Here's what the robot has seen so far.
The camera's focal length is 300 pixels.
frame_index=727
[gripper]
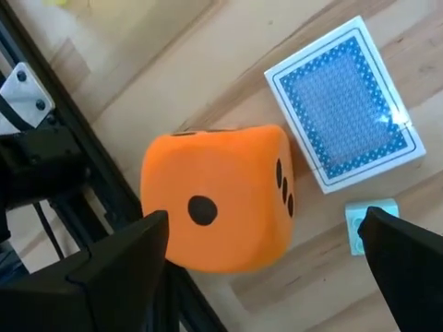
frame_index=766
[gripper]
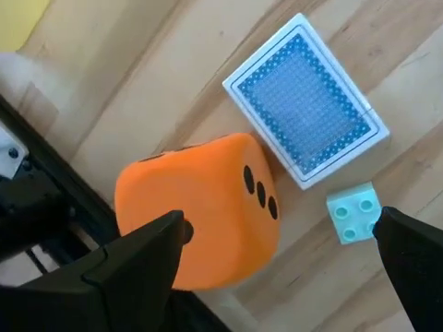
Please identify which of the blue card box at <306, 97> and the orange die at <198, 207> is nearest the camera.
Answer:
The orange die
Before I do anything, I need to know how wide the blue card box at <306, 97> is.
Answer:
6.6 centimeters
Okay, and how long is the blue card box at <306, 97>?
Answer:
9.2 centimeters
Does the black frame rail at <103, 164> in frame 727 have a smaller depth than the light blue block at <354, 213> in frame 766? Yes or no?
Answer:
No
